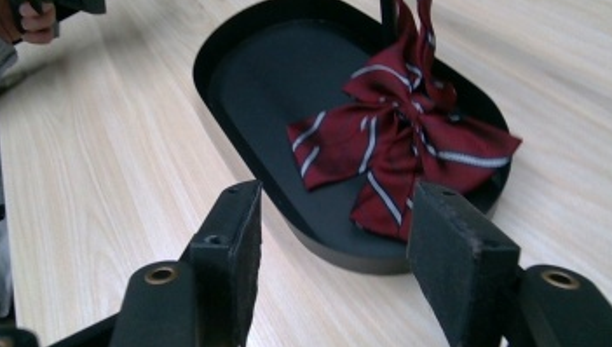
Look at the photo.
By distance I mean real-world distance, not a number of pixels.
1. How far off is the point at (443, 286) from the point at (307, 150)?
20 cm.
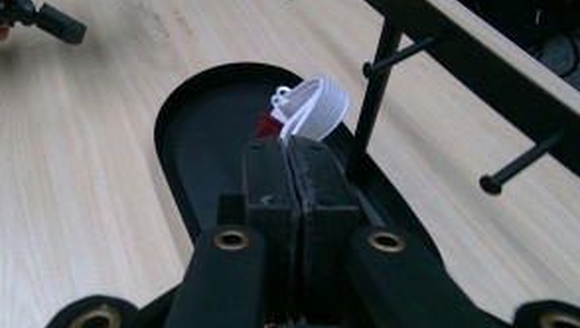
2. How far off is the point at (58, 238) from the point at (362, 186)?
25 cm.
